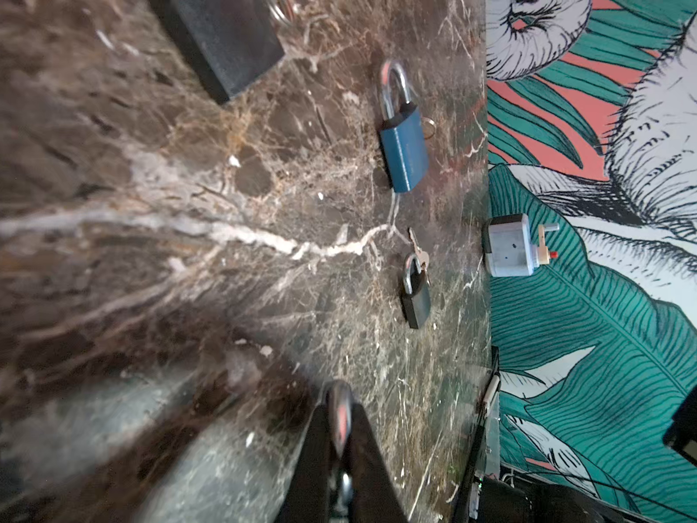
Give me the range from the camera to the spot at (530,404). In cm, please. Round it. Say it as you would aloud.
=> sixty-five centimetres
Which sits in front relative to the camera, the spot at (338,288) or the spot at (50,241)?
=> the spot at (50,241)
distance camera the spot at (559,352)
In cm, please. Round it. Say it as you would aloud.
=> fifty-nine centimetres
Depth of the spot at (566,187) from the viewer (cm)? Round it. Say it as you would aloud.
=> fifty-two centimetres
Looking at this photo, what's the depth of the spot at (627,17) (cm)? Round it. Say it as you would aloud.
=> forty-four centimetres
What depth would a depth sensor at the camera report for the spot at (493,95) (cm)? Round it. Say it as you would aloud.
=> fifty-four centimetres
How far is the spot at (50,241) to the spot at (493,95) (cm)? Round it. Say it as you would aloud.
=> sixty-five centimetres
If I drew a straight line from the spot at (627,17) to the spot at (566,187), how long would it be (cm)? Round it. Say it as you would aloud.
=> twenty-three centimetres
